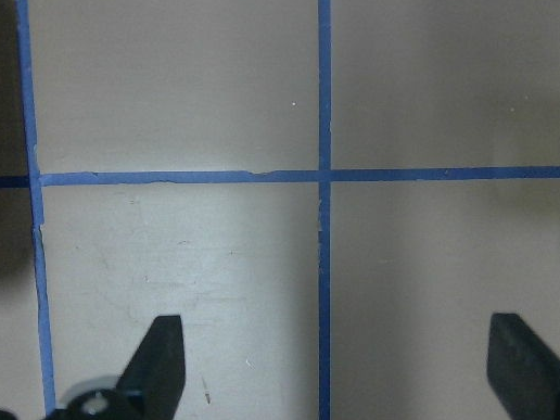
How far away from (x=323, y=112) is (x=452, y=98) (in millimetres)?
105

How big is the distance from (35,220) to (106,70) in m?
0.138

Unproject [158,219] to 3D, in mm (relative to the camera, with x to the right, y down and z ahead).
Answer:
(-100, 8, 426)

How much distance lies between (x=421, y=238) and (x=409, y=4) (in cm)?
18.9

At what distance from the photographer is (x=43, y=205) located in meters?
0.426

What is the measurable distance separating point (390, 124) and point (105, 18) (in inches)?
9.51

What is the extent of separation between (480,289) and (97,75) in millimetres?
363

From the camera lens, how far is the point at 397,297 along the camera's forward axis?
0.432 meters

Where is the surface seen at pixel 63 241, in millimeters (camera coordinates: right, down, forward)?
(-180, 26, 430)

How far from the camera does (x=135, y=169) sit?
0.421 metres

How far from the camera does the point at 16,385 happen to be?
44.9 cm

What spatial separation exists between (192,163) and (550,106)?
0.297 metres

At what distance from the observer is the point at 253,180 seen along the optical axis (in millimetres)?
420

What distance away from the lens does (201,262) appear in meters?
0.431

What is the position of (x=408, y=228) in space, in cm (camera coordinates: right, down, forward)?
(10.8, 1.5, 42.3)

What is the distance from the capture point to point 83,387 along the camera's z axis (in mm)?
437

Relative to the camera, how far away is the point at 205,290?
434mm

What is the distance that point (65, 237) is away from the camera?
42.9cm

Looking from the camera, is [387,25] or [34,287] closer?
[387,25]

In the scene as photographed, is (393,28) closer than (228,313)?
Yes
